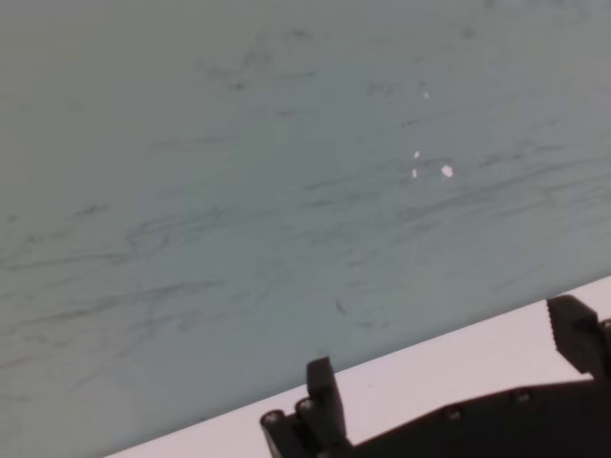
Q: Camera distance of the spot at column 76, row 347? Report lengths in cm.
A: Around 37.9 centimeters.
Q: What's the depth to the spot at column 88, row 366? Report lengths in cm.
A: Close to 38.3 centimeters.
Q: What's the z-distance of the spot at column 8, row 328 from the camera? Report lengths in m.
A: It's 0.366 meters away.
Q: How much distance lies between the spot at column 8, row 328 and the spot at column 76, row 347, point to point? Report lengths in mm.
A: Somewhere around 43 millimeters.
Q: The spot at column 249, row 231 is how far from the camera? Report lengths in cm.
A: 39.7 centimeters or so.
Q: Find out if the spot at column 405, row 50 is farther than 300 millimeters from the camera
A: yes
